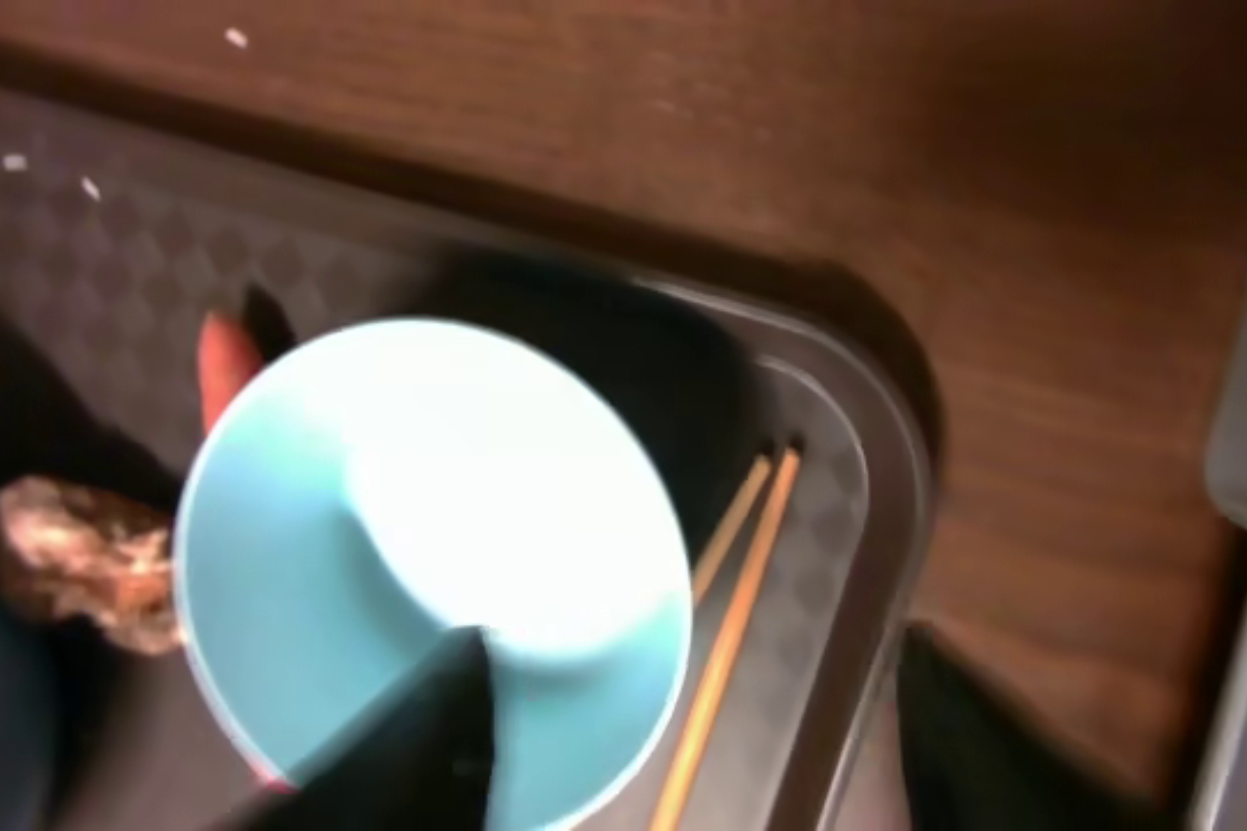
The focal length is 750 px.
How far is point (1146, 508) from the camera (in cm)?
18.8
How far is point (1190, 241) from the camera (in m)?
0.180
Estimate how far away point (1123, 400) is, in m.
0.186
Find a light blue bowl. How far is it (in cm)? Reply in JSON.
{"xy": [308, 626], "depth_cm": 18.3}
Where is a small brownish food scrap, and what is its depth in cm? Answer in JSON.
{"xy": [81, 541], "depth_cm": 20.3}
